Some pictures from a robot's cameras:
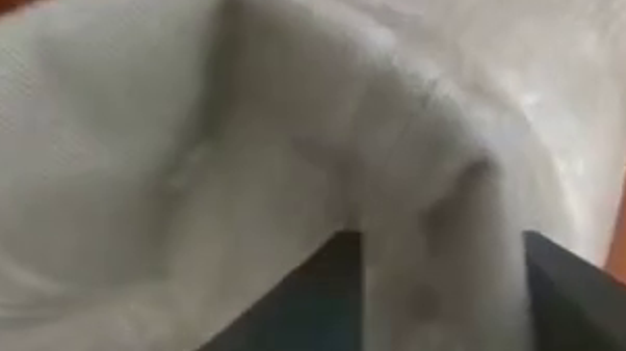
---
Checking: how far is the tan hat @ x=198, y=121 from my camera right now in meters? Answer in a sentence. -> The tan hat @ x=198, y=121 sits 0.104 m from the camera.
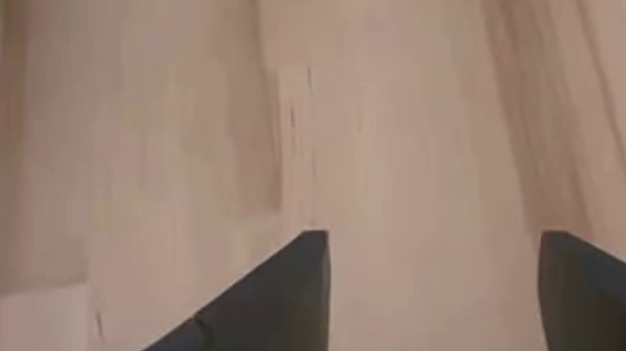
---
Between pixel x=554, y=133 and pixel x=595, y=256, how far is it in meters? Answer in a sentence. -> The distance separating pixel x=595, y=256 and pixel x=554, y=133 is roughly 0.233 m.
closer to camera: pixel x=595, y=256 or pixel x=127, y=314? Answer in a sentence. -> Out of pixel x=595, y=256 and pixel x=127, y=314, closest to the camera is pixel x=595, y=256.
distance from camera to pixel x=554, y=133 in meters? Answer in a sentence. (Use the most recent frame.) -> Pixel x=554, y=133 lies at roughly 0.311 m from the camera.
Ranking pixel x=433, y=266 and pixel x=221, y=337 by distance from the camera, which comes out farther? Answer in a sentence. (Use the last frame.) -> Comparing how far pixel x=433, y=266 and pixel x=221, y=337 are from the camera, the farther is pixel x=433, y=266.
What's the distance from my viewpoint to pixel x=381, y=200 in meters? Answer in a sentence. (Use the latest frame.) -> Pixel x=381, y=200 appears at a camera distance of 0.313 m.
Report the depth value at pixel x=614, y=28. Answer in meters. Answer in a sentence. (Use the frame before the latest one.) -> The picture puts pixel x=614, y=28 at a depth of 0.131 m.
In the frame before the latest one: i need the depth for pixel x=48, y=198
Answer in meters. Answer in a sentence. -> In camera coordinates, pixel x=48, y=198 has a depth of 0.105 m.
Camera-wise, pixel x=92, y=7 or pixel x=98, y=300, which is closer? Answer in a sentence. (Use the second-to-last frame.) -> Looking at pixel x=92, y=7 and pixel x=98, y=300, what sits nearer the lens is pixel x=92, y=7.
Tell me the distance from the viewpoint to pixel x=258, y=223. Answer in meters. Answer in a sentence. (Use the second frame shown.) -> Judging by eye, pixel x=258, y=223 is 0.317 m from the camera.
